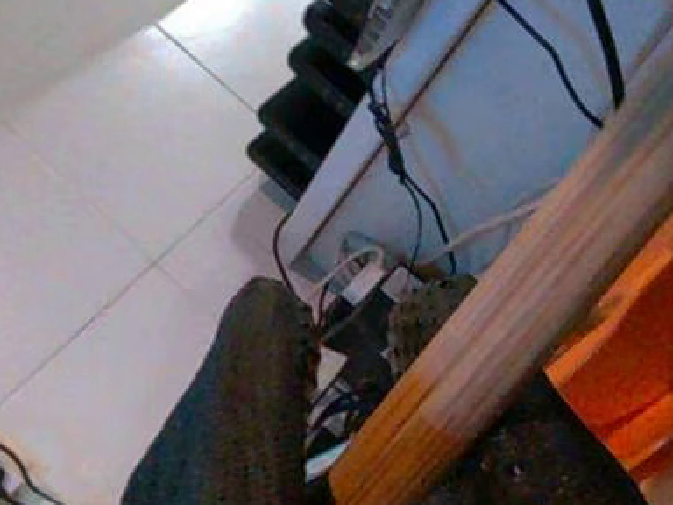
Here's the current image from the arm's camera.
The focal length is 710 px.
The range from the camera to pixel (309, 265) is 92.3 centimeters.
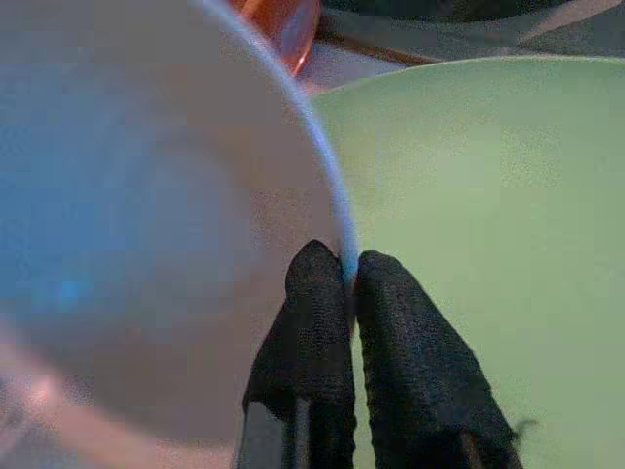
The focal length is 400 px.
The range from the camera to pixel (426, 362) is 6.2 centimeters.
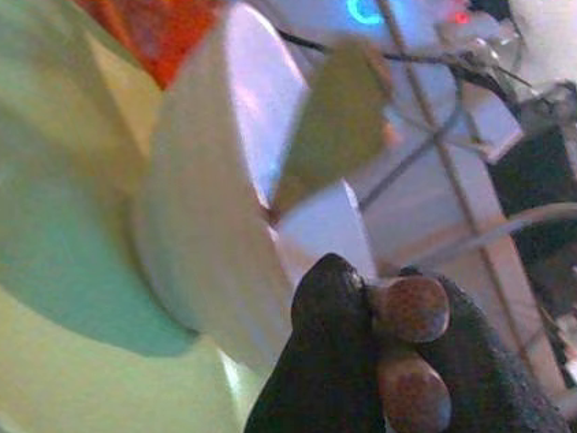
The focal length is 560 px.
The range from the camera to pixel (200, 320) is 18.7 centimeters.
